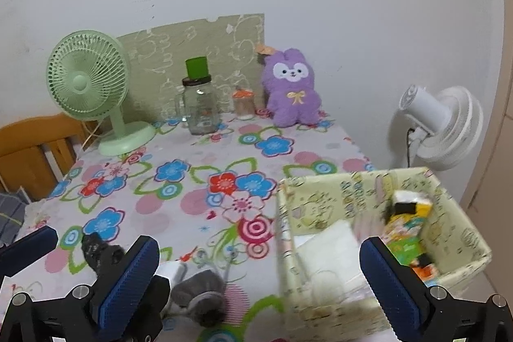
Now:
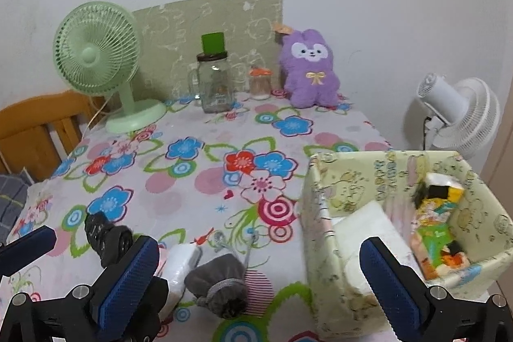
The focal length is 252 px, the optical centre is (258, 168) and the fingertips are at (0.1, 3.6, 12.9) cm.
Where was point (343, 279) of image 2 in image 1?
[299, 292]
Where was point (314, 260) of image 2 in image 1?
[282, 275]
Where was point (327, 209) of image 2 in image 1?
[288, 231]
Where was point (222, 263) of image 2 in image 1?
[203, 278]
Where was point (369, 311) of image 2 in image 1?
[319, 321]
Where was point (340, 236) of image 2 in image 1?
[308, 253]
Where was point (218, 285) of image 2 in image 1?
[198, 298]
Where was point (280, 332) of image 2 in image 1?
[255, 339]
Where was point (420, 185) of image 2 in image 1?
[388, 202]
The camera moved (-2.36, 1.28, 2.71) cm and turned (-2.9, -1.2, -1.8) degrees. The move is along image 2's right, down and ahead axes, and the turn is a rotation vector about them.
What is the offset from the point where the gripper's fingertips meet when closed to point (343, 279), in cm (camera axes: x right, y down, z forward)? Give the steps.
In image 1: (299, 292)
Lens distortion: too large to triangulate
Depth ≈ 13.7 cm
Right of the camera ≈ 5.2 cm
Down from the camera ≈ 6.8 cm
Offset = (right, down, depth) - fingertips = (5.2, 6.8, 13.7) - (0.1, 3.6, 12.9) = (5.1, 3.2, 0.8) cm
If I closed now, would that point be between the fingertips? no
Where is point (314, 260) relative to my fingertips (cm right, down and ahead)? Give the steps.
In image 1: (282, 275)
Lens distortion: too large to triangulate
Depth ≈ 19.6 cm
Right of the camera ≈ 4.7 cm
Down from the camera ≈ 7.6 cm
Offset = (right, down, depth) - fingertips = (4.7, 7.6, 19.6) - (0.1, 3.6, 12.9) = (4.6, 4.0, 6.7) cm
If I closed now, would that point be between the fingertips? no
